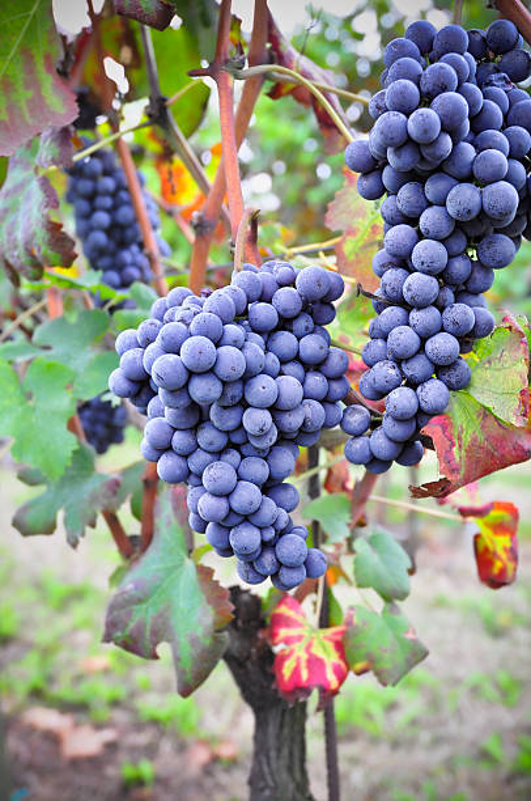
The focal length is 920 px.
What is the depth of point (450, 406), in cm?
44.2
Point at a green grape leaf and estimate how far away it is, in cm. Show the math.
Location: (171, 605)
Edge pixels: (161, 492), (187, 694)
Size in pixels = √((187 − 161)² + (694 − 492)²) = 204 px
Real size ≈ 12.7 cm
Distance = focal length × real size ÷ size in pixels = 920 × 12.7 ÷ 204 = 57.3 cm
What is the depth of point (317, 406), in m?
0.444
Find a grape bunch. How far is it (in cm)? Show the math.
Location: (239, 407)
Edge pixels: (234, 274), (250, 583)
Size in pixels = √((250 − 234)² + (583 − 274)²) = 309 px
Real size ≈ 14.7 cm
Distance = focal length × real size ÷ size in pixels = 920 × 14.7 ÷ 309 = 43.8 cm
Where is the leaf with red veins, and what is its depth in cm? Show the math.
Location: (302, 93)
Edge pixels: (270, 13), (344, 147)
Size in pixels = √((344 − 270)² + (147 − 13)²) = 153 px
Real size ≈ 10.3 cm
Distance = focal length × real size ÷ size in pixels = 920 × 10.3 ÷ 153 = 61.9 cm
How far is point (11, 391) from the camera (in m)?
0.618
